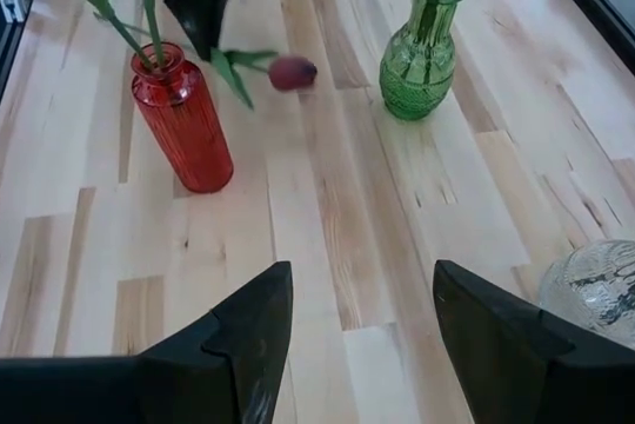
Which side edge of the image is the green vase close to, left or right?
right
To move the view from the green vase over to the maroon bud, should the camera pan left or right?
left
